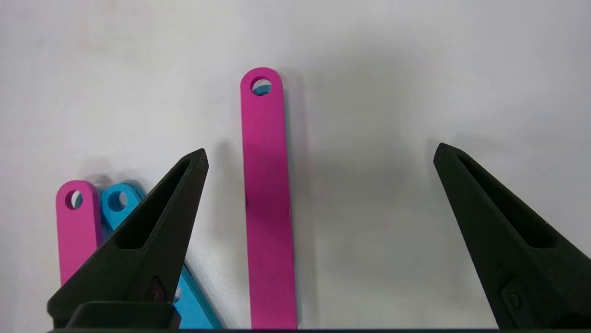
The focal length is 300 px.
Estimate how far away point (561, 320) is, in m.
0.063
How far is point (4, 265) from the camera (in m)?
0.154
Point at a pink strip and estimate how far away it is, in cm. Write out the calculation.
Position in the image: (274, 305)
Edge pixels: (245, 199), (289, 197)
Size in pixels = √((289 − 245)² + (199 − 197)²) = 44 px
Physical size ≈ 2.0 cm
Depth = focal length × physical size ÷ size in pixels = 300 × 2.0 ÷ 44 = 13.6 cm
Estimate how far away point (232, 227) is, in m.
0.144
